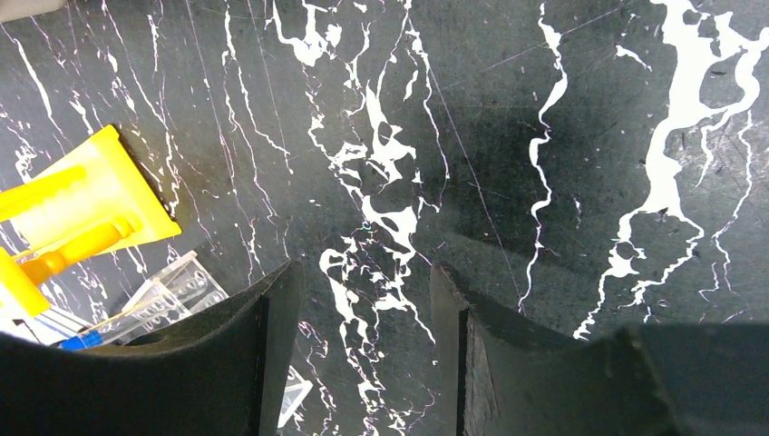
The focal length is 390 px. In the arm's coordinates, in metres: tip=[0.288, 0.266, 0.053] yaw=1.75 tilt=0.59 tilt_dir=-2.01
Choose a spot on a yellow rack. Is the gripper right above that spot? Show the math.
Yellow rack: pixel (82, 209)
Spot straight below the gripper: (406, 222)
Error right in the picture ≈ -0.251 m
Error up in the picture ≈ -0.049 m (as if seen from straight overhead; perspective puts the point's pixel above the landing spot)
Picture right, in the arm's axes = (cos(yaw), sin(yaw)) = (cos(1.75), sin(1.75)) = (-0.178, 0.984)
Picture up, in the arm's axes = (-sin(yaw), cos(yaw)) = (-0.984, -0.178)
Move = error right * picture right + error up * picture up = -0.251 * (-0.178, 0.984) + (-0.049) * (-0.984, -0.178) = (0.093, -0.238) m
Target = tip + move = (0.288, 0.266) + (0.093, -0.238) = (0.381, 0.028) m
Distance to move = sqrt(0.093^2 + (-0.238)^2) = 0.256 m
Lined up (within 0.02 m)? 0.256 >= 0.02, so no
